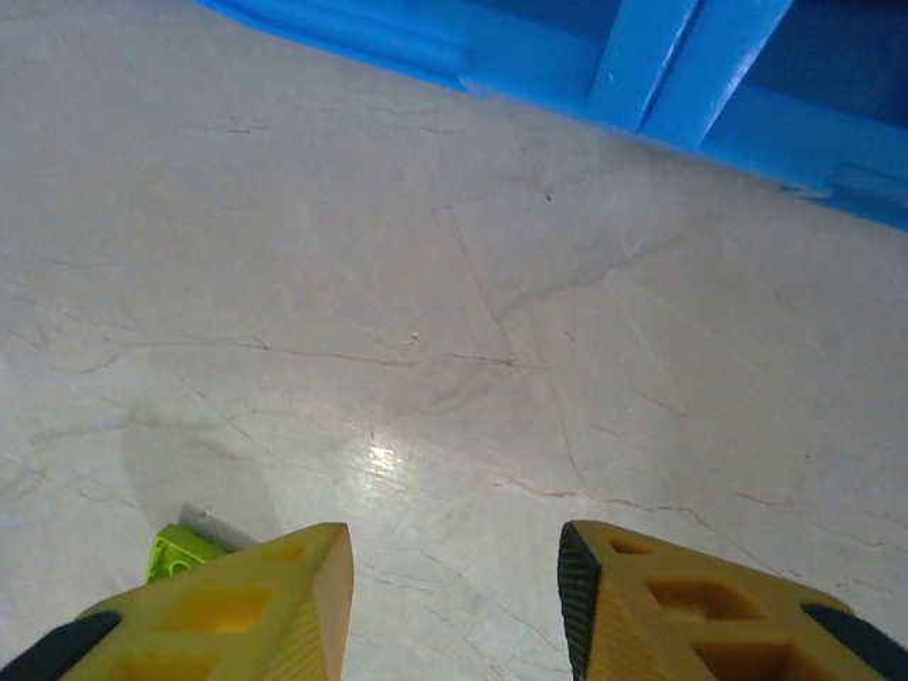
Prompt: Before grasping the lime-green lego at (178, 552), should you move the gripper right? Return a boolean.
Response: False

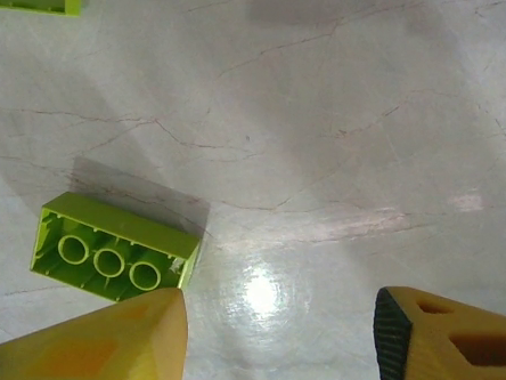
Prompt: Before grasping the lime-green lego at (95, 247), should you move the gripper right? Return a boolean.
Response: False

